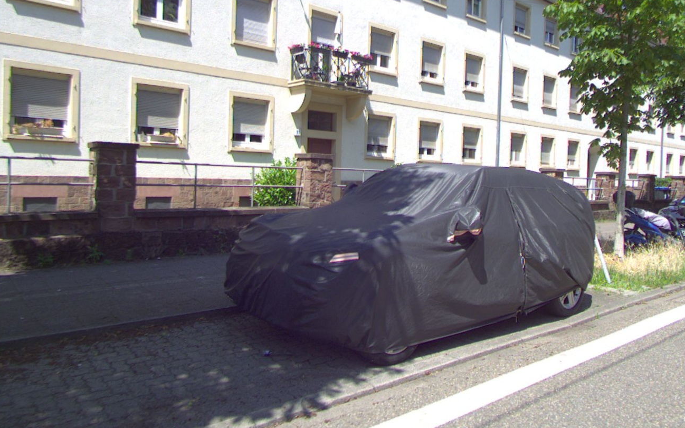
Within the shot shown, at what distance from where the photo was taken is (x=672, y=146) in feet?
121

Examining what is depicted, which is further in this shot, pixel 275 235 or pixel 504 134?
pixel 504 134

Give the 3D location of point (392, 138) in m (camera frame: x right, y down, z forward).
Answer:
(1.88, -2.70, 19.29)

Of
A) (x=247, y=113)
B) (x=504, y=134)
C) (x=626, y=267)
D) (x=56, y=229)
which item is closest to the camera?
(x=56, y=229)

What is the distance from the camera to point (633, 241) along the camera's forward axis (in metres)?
10.7

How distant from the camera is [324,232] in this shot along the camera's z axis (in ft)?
14.4

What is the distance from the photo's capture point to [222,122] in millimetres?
14932

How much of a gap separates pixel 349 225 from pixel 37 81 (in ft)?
35.7

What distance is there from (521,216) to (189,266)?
4.37 meters

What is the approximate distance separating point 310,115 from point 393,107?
3.10m

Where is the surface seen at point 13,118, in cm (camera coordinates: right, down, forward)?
(-758, -213, 1209)

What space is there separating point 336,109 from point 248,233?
13.2m

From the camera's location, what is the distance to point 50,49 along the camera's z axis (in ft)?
39.5

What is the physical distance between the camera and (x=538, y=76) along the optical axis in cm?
2527

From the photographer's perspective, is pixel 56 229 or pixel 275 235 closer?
pixel 275 235

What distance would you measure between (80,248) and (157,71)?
7.71m

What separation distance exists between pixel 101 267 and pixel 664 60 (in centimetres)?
974

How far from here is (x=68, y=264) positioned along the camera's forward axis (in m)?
7.08

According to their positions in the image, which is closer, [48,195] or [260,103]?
[48,195]

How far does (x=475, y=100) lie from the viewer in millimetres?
22251

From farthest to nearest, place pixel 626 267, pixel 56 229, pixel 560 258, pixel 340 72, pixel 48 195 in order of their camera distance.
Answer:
pixel 340 72, pixel 48 195, pixel 626 267, pixel 56 229, pixel 560 258

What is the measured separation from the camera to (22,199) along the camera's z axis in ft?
39.5

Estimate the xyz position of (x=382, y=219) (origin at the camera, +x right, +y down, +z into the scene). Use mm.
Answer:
(355, 42, 4610)
